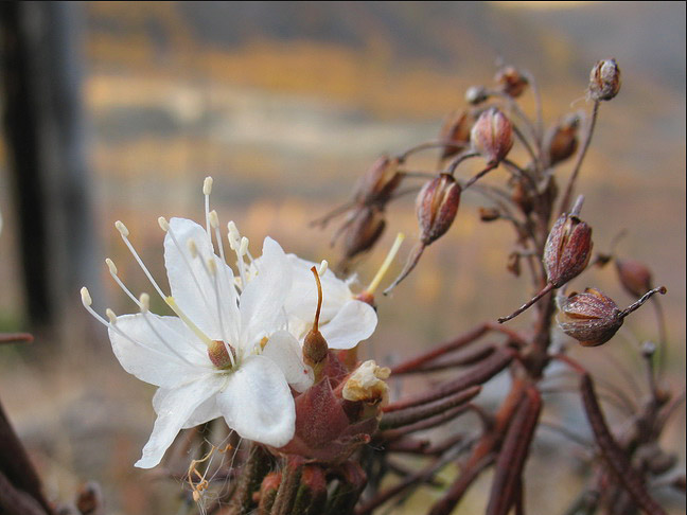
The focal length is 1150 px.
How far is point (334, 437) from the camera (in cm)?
5.9
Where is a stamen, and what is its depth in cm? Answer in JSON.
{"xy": [137, 258], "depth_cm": 6.4}
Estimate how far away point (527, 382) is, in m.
0.074
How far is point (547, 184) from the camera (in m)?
0.070
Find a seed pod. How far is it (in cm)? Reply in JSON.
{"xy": [595, 315], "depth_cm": 6.0}
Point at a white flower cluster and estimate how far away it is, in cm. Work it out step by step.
Position in the image: (228, 333)
Edge pixels: (124, 367), (351, 292)
Size in the image = √((351 − 124)² + (367 − 292)²) = 239 px
Real size ≈ 1.2 cm
Depth = focal length × real size / size in the image = 1150 × 1.2 / 239 = 5.8 cm
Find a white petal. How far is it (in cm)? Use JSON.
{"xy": [200, 281], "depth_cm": 6.1}
